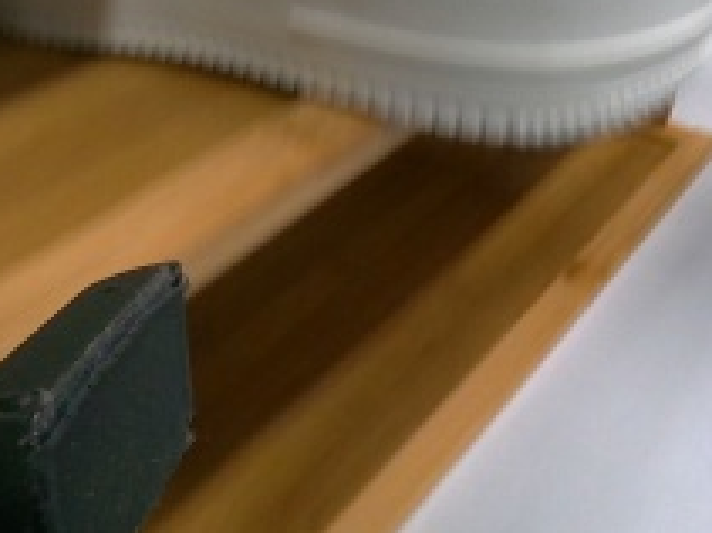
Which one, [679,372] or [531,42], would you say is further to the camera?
[679,372]

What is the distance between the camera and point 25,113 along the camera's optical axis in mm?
184

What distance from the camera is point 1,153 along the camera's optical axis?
0.565 ft

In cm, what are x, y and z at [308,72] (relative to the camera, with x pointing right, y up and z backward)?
(-1.1, 4.6, -17.3)

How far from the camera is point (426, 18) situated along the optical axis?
14.8cm

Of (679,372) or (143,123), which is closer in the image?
(143,123)

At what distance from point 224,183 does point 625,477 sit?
0.230 meters

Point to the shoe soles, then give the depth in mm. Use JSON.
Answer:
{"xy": [369, 1], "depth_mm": 153}

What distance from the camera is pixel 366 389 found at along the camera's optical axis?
34.2 cm

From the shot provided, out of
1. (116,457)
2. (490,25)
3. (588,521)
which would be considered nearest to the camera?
(116,457)

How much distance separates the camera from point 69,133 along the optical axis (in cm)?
17.7

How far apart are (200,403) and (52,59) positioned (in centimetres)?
18.5

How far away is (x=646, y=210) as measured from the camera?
40.9cm

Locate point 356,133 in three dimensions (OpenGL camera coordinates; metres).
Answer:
(0.000, 0.031, -0.170)

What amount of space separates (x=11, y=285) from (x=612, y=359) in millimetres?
282

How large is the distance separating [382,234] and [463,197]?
5.7 cm

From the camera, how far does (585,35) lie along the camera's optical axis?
141 millimetres

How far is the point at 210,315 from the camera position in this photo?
14.95 inches
